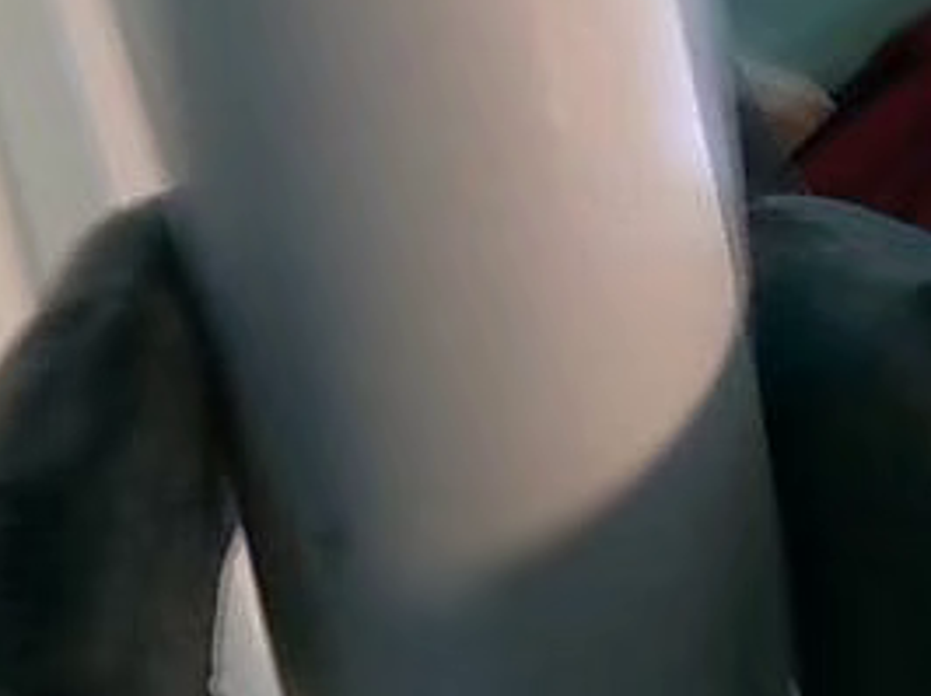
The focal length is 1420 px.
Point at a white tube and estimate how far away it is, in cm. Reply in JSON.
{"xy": [477, 299], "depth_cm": 7.1}
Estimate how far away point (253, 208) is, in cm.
7.6
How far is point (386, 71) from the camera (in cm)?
7.2
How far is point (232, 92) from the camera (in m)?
0.075
